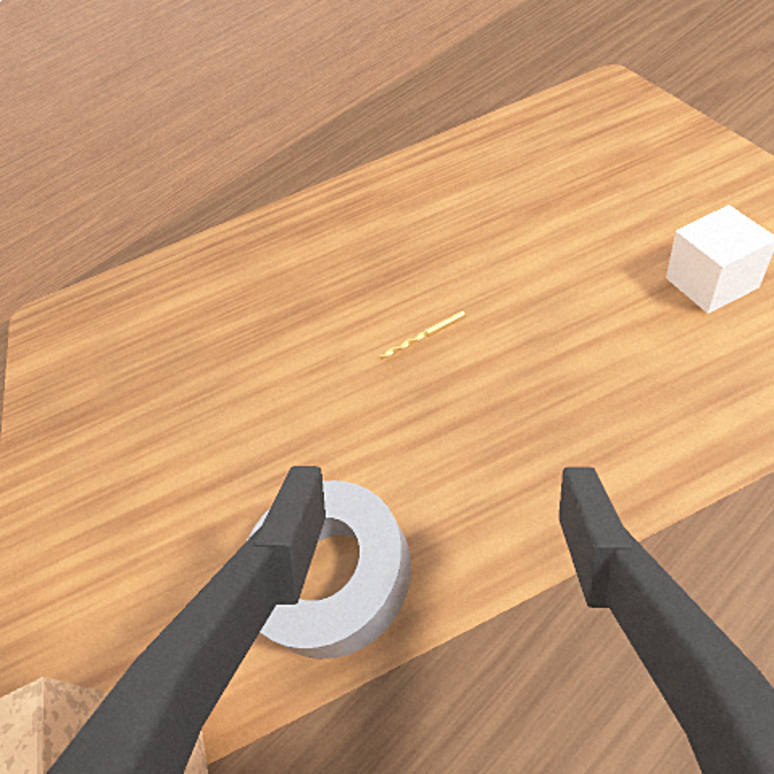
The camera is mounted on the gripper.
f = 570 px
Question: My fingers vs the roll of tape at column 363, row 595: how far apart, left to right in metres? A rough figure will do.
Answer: left 0.03m

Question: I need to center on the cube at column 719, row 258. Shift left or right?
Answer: right

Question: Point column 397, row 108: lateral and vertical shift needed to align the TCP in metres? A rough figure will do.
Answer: left 0.04m; up 0.13m

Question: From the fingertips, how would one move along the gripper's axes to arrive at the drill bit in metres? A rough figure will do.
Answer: left 0.01m; up 0.00m; forward 0.14m

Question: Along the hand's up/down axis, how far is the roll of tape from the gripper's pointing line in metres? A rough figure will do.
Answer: down 0.06m

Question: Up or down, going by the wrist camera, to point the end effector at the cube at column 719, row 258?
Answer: up

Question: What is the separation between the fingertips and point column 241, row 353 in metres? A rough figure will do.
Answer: about 0.19m

